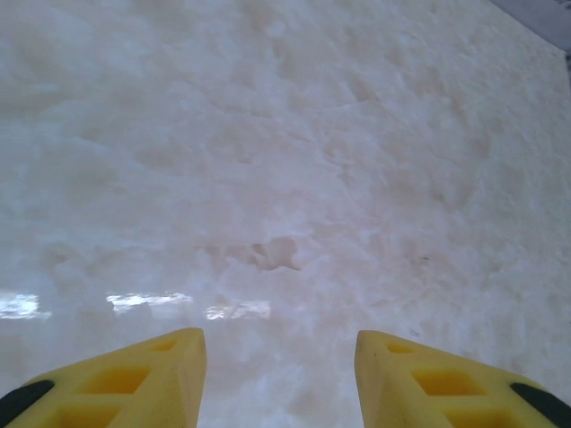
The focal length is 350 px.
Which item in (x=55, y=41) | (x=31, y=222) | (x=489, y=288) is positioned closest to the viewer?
(x=31, y=222)

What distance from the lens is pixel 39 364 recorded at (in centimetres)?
18.9

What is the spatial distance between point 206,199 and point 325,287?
0.121 meters

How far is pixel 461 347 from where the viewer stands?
14.19 inches

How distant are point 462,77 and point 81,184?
1.514 ft

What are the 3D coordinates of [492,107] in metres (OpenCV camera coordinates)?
(0.282, -0.146, 0.483)

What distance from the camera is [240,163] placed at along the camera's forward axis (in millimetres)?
275

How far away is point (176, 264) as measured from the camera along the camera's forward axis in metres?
0.236

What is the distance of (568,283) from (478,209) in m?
0.212

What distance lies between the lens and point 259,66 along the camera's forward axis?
30.2 cm

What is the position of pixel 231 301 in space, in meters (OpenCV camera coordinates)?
(-0.039, 0.063, 0.251)

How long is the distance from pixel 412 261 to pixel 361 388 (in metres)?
0.281

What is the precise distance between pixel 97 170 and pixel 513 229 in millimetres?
473

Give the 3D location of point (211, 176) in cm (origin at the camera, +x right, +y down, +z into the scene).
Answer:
(-5.5, -2.8, 26.1)

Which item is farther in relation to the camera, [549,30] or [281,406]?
[549,30]

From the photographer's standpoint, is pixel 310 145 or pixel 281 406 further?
pixel 310 145

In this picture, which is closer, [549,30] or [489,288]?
[489,288]

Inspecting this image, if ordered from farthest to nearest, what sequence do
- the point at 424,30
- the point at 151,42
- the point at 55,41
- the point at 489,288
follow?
1. the point at 424,30
2. the point at 489,288
3. the point at 151,42
4. the point at 55,41

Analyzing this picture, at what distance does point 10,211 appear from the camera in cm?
19.6

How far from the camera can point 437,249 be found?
372mm

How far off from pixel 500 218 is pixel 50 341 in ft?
1.565

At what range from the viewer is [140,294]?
0.221 metres

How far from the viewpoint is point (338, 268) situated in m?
0.303
